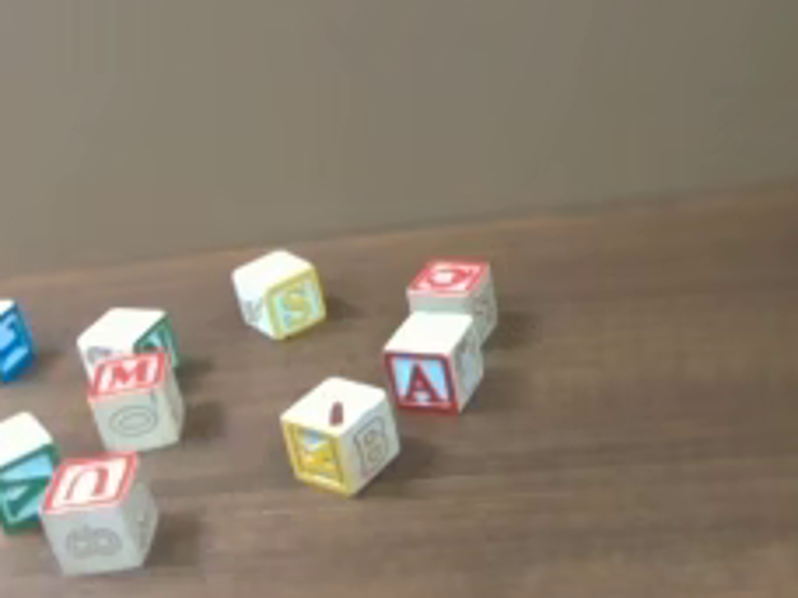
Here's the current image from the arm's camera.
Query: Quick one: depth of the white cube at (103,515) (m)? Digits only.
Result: 0.395
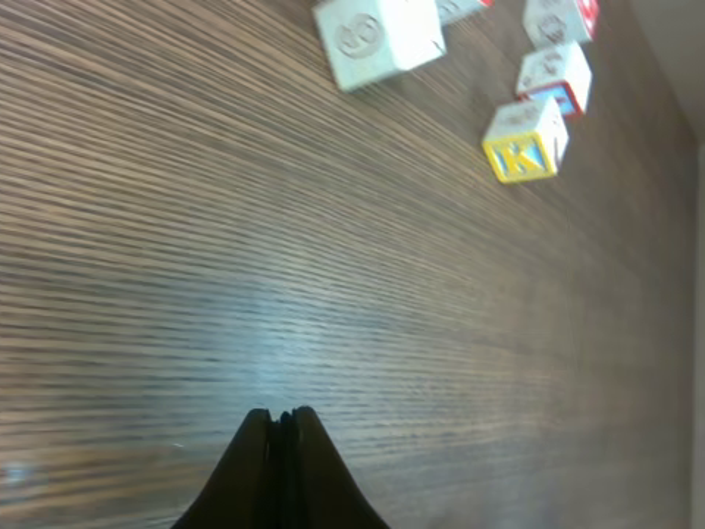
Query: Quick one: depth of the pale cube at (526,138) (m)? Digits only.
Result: 0.236
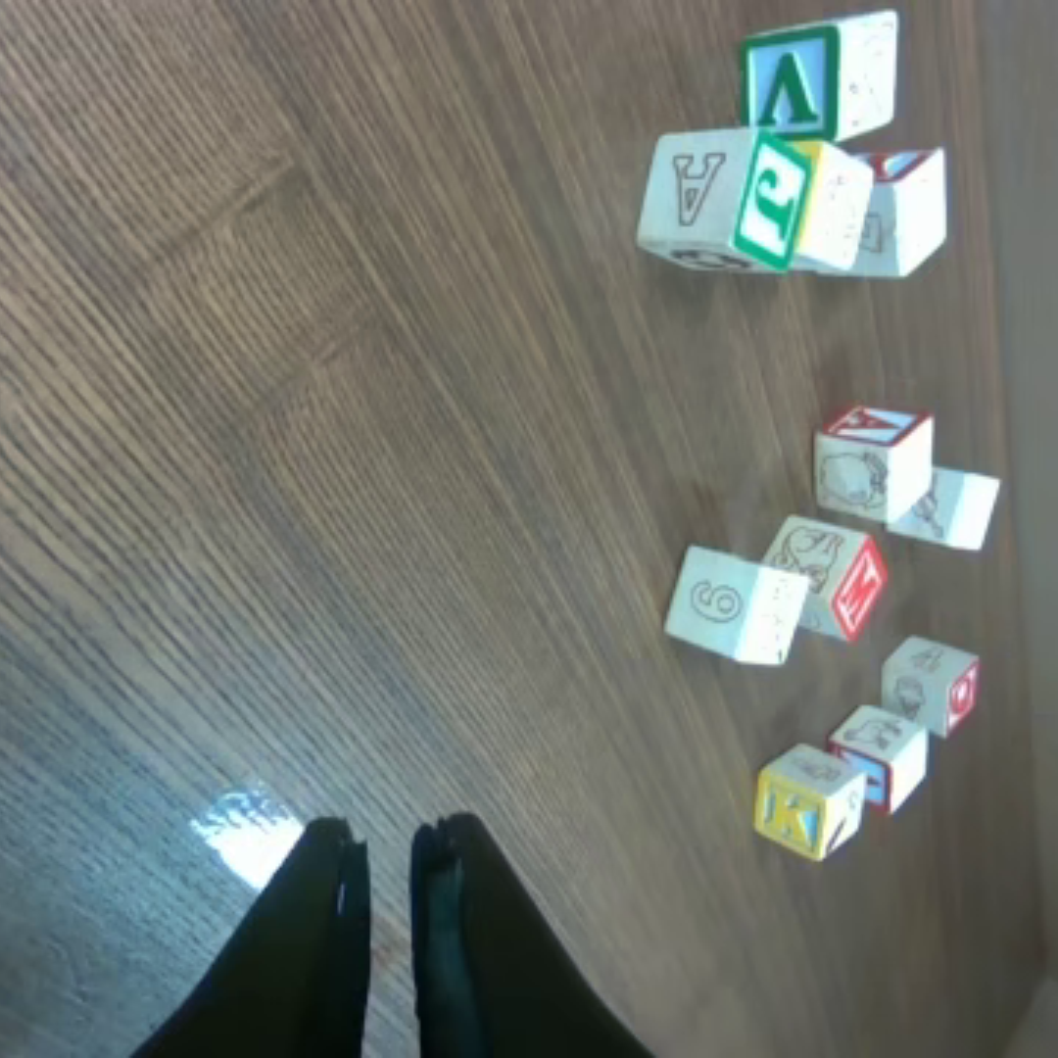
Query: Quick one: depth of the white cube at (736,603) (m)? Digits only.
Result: 0.293
